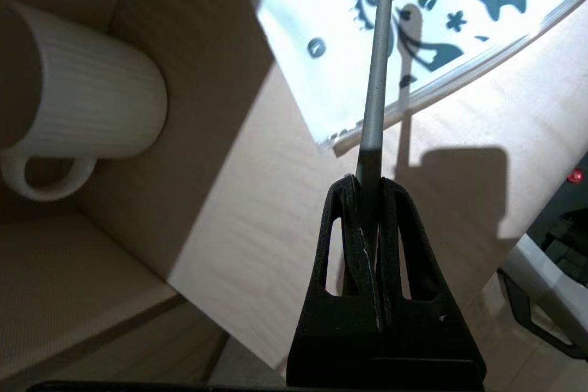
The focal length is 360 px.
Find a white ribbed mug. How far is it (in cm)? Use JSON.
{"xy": [80, 103], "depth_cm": 20.9}
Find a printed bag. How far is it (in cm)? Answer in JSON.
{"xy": [336, 70], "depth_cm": 23.7}
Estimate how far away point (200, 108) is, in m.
0.269
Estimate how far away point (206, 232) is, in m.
0.279
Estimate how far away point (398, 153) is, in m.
0.231
